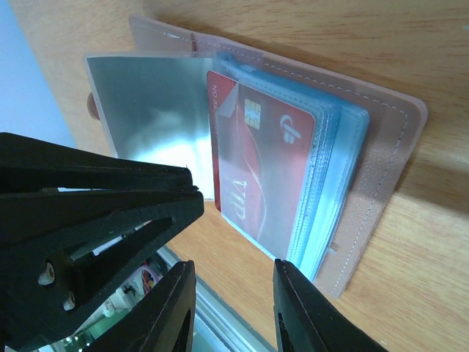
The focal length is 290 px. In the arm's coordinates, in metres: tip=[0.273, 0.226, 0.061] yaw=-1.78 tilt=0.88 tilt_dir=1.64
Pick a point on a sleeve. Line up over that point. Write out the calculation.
Sleeve: pixel (264, 168)
Spot straight below the gripper: (312, 216)
Offset right in the image ~ -0.024 m
Offset up in the image ~ 0.012 m
Image right, in the arm's axes = (cos(yaw), sin(yaw)) = (cos(-1.78), sin(-1.78)) = (-0.208, -0.978)
Image up, in the arm's axes = (-sin(yaw), cos(yaw)) = (0.978, -0.208)
Move = offset right * image right + offset up * image up = -0.024 * (-0.208, -0.978) + 0.012 * (0.978, -0.208) = (0.017, 0.021) m
New position = tip + move = (0.273, 0.226) + (0.017, 0.021) = (0.290, 0.247) m
Length of the move = sqrt(0.017**2 + 0.021**2) = 0.027 m
Lined up before the move (within 0.02 m)? 0.027 >= 0.02, so no
